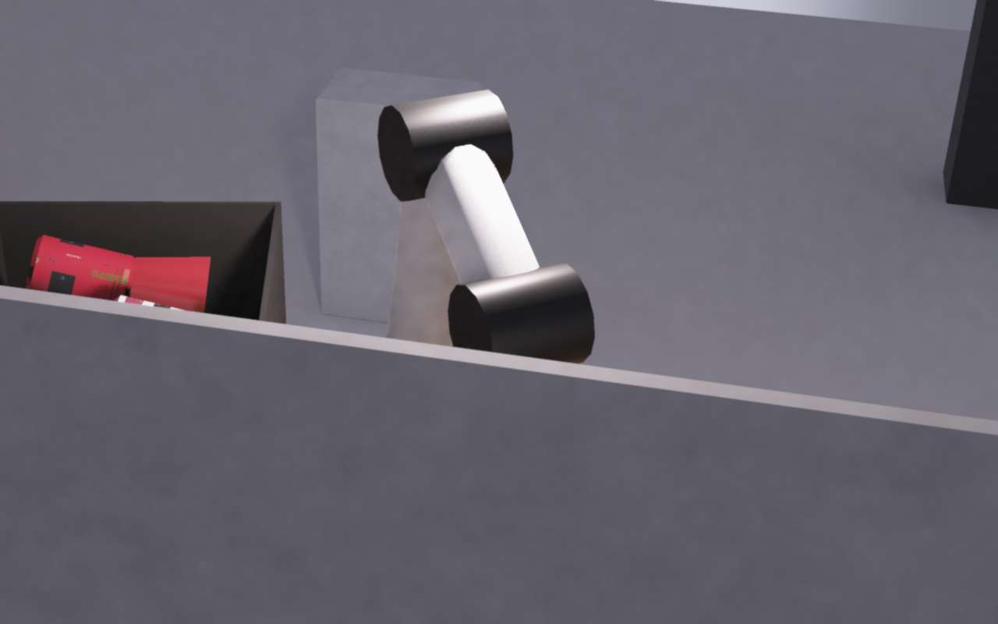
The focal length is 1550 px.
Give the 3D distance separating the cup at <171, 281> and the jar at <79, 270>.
0.5 ft
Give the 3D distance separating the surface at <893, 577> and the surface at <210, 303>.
4.1 ft
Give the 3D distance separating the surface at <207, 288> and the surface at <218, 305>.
0.1 ft
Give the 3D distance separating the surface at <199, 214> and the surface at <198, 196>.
8.3 ft
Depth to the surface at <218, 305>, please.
7.4 ft
